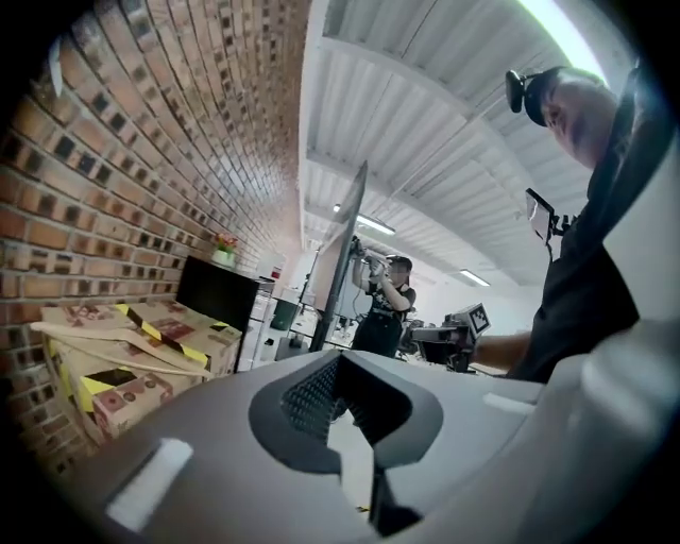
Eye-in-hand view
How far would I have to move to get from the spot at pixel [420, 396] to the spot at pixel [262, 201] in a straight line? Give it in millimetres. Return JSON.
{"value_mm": 1562}
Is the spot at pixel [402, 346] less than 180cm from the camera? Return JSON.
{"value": false}
